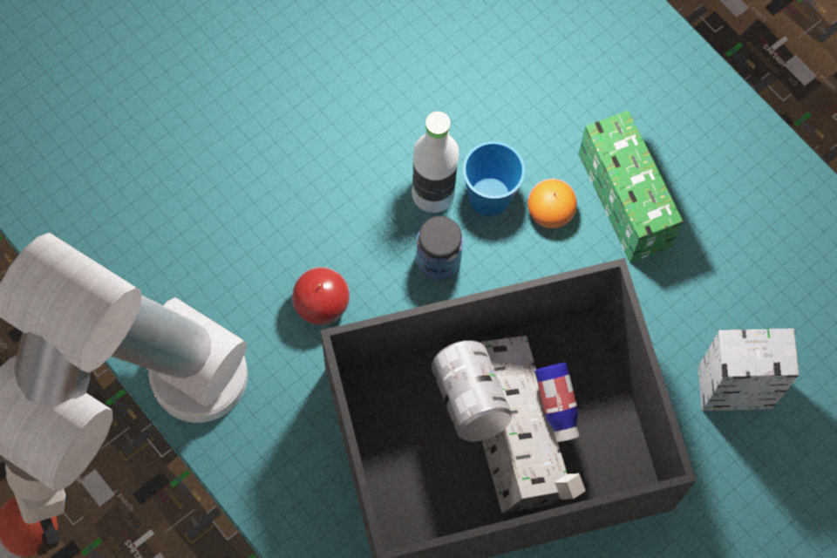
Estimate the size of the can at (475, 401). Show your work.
Actual size ≈ 12.6 cm
Edges: (453, 345), (490, 437)
Size in pixels = √((490 − 453)² + (437 − 345)²) = 99 px
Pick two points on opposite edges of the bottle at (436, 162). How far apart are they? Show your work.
Actual size ≈ 5.8 cm
Edges: (414, 161), (457, 163)
Size in pixels = √((457 − 414)² + (163 − 161)²) = 43 px
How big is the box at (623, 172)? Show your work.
Actual size ≈ 19.6 cm
Edges: (599, 121), (660, 250)
Size in pixels = √((660 − 599)² + (250 − 121)²) = 143 px
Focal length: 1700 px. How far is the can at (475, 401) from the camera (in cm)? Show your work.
Depth = focal length × actual size ÷ size in pixels = 1700 × 12.6 ÷ 99 = 216.4 cm
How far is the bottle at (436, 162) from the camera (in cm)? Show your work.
Depth = focal length × actual size ÷ size in pixels = 1700 × 5.8 ÷ 43 = 229.3 cm
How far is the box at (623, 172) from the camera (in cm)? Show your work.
Depth = focal length × actual size ÷ size in pixels = 1700 × 19.6 ÷ 143 = 233.0 cm
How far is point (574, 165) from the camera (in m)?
2.401
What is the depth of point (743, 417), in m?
2.279
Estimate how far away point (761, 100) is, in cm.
244.0
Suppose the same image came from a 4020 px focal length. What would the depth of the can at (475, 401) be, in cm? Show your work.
Depth = focal length × actual size ÷ size in pixels = 4020 × 12.6 ÷ 99 = 511.6 cm
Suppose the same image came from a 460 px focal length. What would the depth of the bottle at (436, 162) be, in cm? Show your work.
Depth = focal length × actual size ÷ size in pixels = 460 × 5.8 ÷ 43 = 62.0 cm
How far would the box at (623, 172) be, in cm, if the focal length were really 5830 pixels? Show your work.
Depth = focal length × actual size ÷ size in pixels = 5830 × 19.6 ÷ 143 = 799.1 cm
